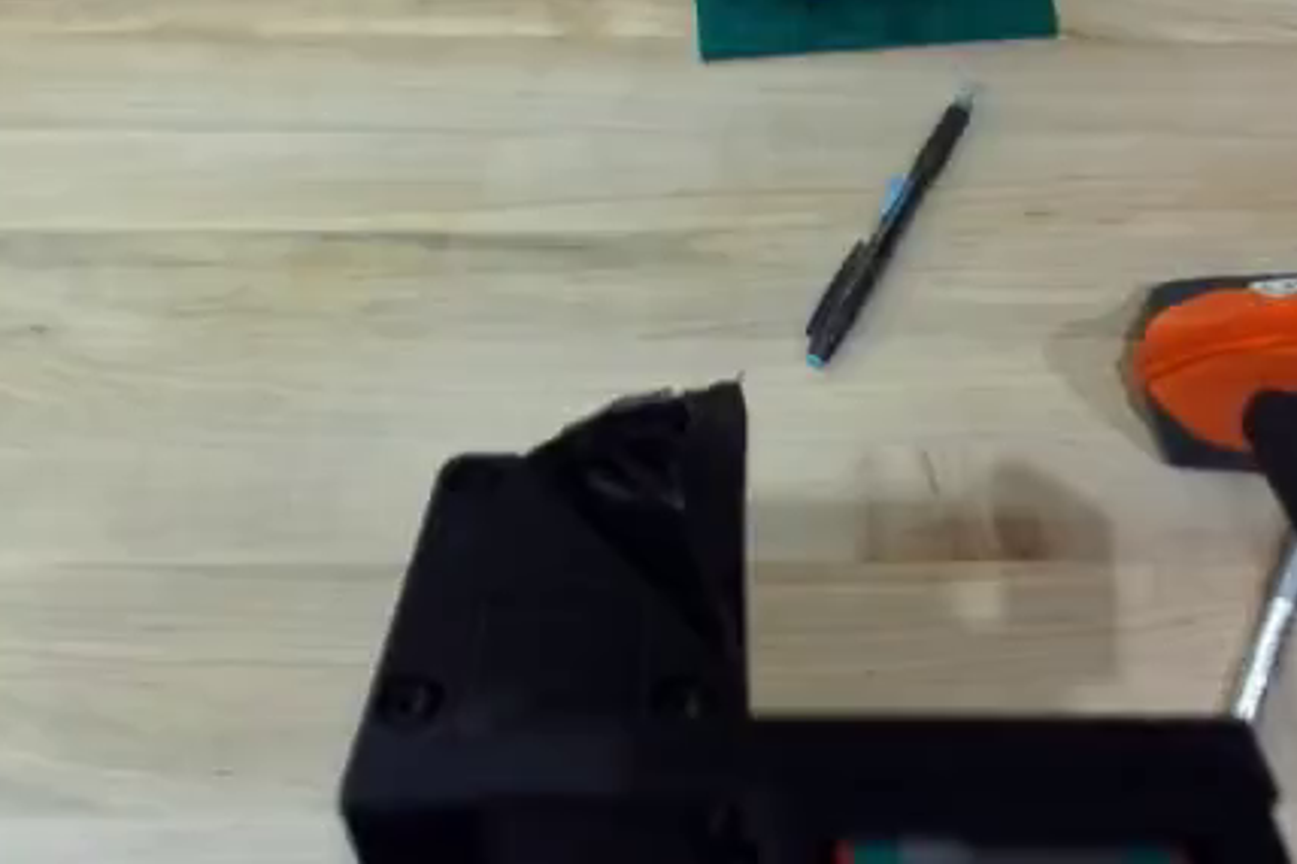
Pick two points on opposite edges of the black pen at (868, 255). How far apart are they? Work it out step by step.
Physical size ≈ 13.5 cm
Endpoints: (808, 360), (962, 95)
Apparent size = √((962 − 808)² + (360 − 95)²) = 306 px
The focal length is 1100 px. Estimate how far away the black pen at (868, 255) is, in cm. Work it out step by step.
Depth = focal length × physical size ÷ apparent size = 1100 × 13.5 ÷ 306 = 48.5 cm
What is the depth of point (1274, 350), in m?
0.37
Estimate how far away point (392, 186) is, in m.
0.47
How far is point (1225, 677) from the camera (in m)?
0.43
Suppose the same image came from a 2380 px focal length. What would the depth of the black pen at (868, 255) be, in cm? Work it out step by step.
Depth = focal length × physical size ÷ apparent size = 2380 × 13.5 ÷ 306 = 105.0 cm
